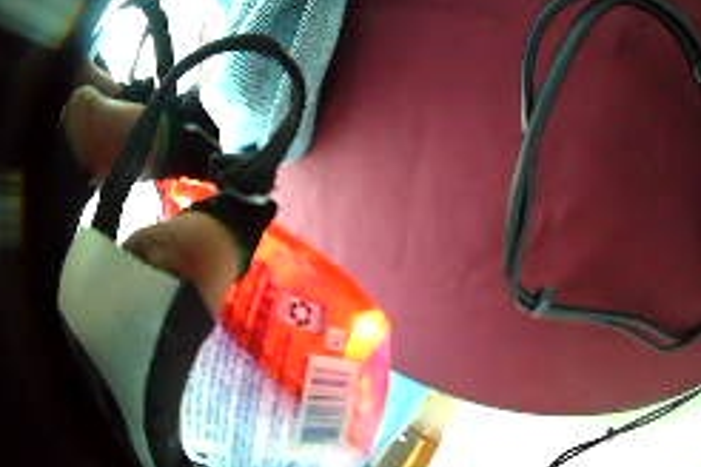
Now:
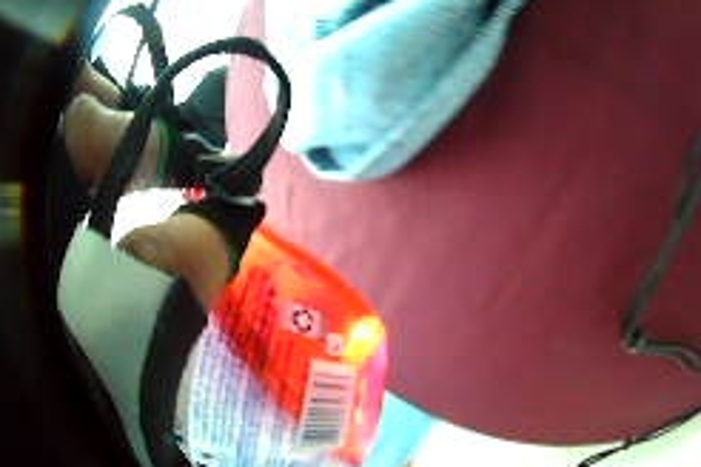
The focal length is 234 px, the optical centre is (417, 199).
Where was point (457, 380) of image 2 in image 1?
[409, 340]
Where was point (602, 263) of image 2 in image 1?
[486, 212]
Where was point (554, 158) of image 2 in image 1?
[405, 110]
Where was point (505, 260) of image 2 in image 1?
[396, 216]
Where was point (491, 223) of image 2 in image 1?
[375, 183]
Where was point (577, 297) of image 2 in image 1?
[472, 251]
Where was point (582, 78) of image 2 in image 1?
[418, 23]
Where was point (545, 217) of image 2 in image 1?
[413, 170]
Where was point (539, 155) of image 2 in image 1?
[393, 110]
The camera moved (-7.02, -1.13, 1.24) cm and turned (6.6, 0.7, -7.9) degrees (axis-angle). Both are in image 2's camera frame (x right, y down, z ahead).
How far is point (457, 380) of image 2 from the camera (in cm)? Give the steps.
Same point in image 1: (409, 340)
Lens distortion: too large to triangulate
Estimated depth ≈ 18.0 cm
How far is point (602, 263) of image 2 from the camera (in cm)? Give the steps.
Same point in image 1: (486, 212)
Lens distortion: too large to triangulate
Estimated depth ≈ 9.7 cm
